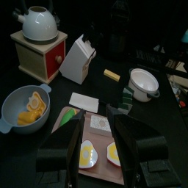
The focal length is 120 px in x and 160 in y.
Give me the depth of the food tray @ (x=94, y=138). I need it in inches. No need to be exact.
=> 15 inches
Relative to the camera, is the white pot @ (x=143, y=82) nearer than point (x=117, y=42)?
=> yes
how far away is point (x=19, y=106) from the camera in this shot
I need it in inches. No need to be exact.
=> 15 inches
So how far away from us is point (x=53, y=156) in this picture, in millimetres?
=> 58 millimetres
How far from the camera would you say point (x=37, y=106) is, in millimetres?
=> 371 millimetres
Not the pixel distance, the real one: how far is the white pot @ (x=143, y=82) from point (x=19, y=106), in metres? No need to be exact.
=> 0.50 metres
